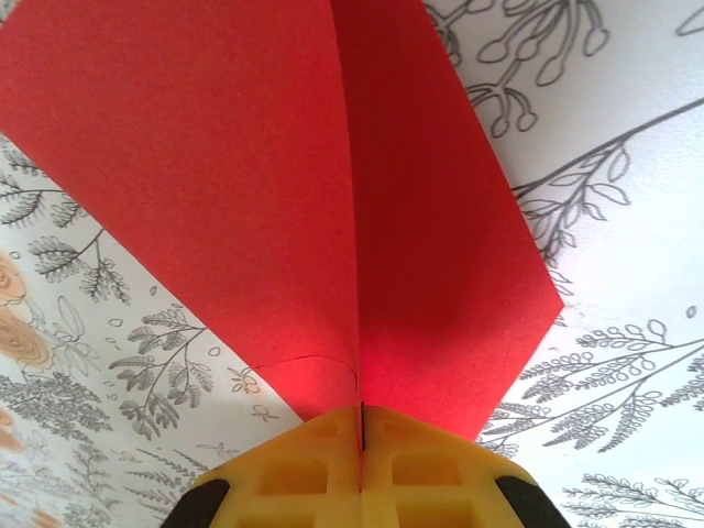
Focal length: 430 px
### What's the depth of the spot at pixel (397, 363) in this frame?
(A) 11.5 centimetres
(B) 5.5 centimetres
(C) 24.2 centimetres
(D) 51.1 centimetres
A

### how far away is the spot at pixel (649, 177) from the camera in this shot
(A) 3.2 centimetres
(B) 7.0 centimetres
B

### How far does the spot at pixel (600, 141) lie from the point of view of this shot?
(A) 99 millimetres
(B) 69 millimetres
B

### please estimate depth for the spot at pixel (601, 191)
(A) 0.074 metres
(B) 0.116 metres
A

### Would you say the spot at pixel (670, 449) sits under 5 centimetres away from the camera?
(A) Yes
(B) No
B

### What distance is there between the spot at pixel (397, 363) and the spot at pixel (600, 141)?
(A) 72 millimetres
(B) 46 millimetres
A

